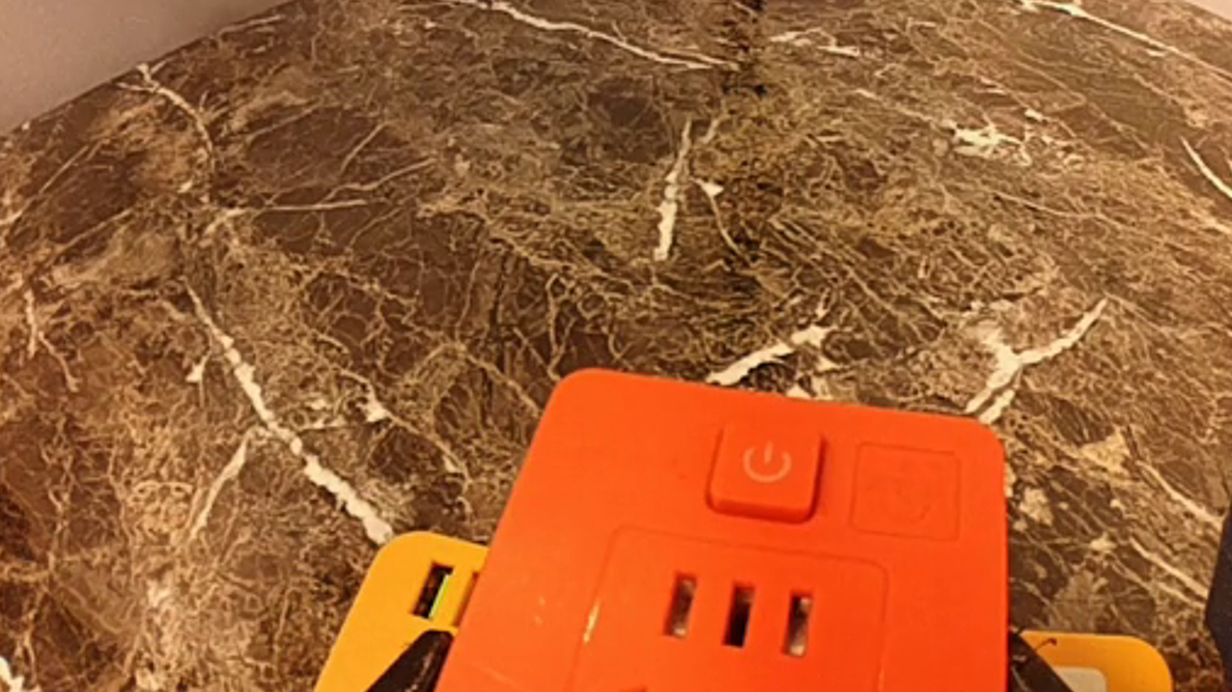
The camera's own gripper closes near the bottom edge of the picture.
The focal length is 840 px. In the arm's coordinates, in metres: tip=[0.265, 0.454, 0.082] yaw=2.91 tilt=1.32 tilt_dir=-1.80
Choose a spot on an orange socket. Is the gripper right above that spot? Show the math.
Orange socket: pixel (731, 634)
Where the gripper would land: (720, 682)
Offset right in the image: about 0.001 m
Offset up in the image: about -0.001 m
Image right, in the arm's axes = (cos(yaw), sin(yaw)) = (cos(2.91), sin(2.91)) = (-0.973, 0.230)
Image up, in the arm's axes = (-sin(yaw), cos(yaw)) = (-0.230, -0.973)
Move = offset right * image right + offset up * image up = 0.001 * (-0.973, 0.230) + (-0.001) * (-0.230, -0.973) = (-0.001, 0.001) m
New position = tip + move = (0.265, 0.454) + (-0.001, 0.001) = (0.264, 0.455) m
Length of the move = sqrt((-0.001)^2 + 0.001^2) = 0.001 m
Lined up (within 0.02 m)? 0.001 < 0.02, so yes
